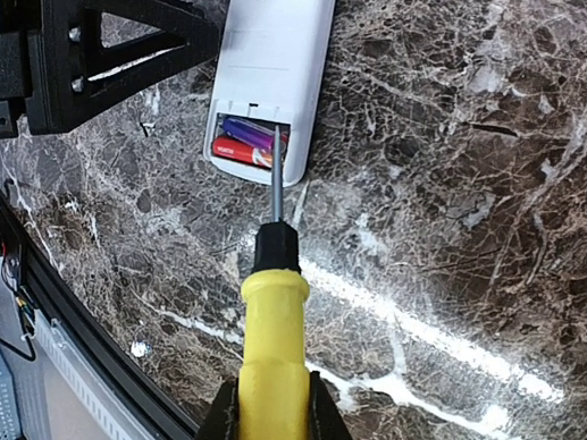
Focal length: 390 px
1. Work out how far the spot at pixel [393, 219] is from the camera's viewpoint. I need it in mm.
Approximately 154 mm.
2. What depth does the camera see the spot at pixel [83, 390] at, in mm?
Roughly 335 mm from the viewpoint.
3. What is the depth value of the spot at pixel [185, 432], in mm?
244 mm from the camera.
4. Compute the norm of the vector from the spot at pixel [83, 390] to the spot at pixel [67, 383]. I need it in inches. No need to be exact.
roughly 2 in
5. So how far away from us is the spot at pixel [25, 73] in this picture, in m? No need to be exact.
Maybe 0.11 m.
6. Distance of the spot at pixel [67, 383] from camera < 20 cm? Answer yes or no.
No.
